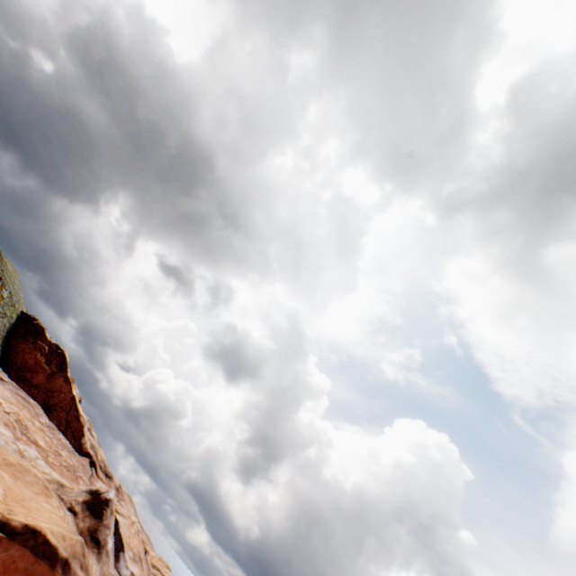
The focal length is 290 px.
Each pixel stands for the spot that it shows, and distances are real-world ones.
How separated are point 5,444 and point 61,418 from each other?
36.5m

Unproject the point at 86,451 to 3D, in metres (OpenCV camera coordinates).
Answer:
(-32.83, 26.66, 47.00)

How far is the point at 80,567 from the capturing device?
9641 mm

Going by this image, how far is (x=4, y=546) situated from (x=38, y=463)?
71.8 feet

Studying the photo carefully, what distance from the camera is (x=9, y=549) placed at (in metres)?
7.91

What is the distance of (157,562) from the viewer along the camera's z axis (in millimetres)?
37750

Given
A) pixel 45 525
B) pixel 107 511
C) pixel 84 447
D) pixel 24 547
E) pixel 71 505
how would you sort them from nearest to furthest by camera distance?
pixel 24 547
pixel 45 525
pixel 71 505
pixel 107 511
pixel 84 447

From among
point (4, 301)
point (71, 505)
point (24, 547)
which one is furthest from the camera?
point (4, 301)

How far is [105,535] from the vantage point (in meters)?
21.7

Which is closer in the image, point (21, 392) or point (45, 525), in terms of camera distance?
point (45, 525)

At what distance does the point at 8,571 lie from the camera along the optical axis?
25.7 feet

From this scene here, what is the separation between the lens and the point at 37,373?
44312 millimetres

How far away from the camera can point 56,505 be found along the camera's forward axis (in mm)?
12297

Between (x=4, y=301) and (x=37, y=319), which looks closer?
(x=4, y=301)

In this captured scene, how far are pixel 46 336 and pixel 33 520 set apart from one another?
5083 centimetres

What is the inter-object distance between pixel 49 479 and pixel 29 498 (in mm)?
16501

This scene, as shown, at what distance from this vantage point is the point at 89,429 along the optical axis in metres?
62.3

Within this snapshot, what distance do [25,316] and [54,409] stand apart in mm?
16360

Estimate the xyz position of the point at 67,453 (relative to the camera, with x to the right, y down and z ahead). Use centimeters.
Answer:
(-2338, 1754, 3059)

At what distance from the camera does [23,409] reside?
29719 mm

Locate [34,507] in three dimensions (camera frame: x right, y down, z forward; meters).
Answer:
(-9.16, 7.92, 10.41)

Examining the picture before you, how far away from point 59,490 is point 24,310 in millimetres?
40618
